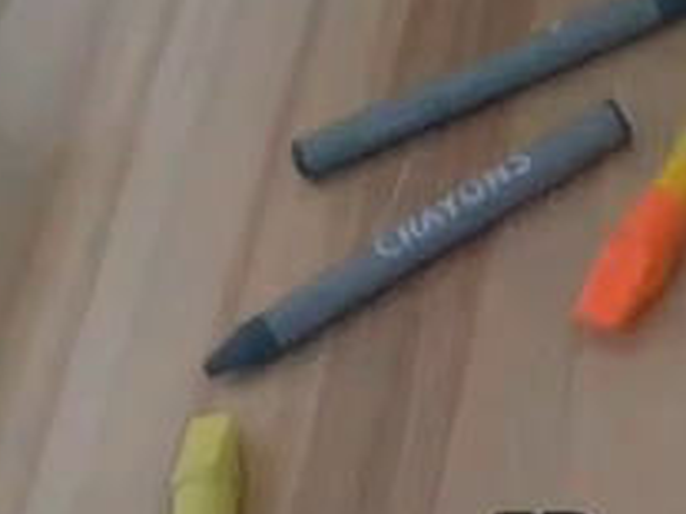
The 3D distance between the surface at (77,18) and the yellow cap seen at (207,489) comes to 0.146 meters.
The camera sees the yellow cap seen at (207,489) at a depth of 0.179 meters.
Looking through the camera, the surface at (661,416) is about 0.163 meters away.
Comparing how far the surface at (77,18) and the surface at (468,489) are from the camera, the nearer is the surface at (468,489).
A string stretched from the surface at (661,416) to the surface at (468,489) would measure 0.033 meters.
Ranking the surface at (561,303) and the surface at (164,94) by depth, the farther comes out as the surface at (164,94).
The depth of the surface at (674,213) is 0.175 meters.
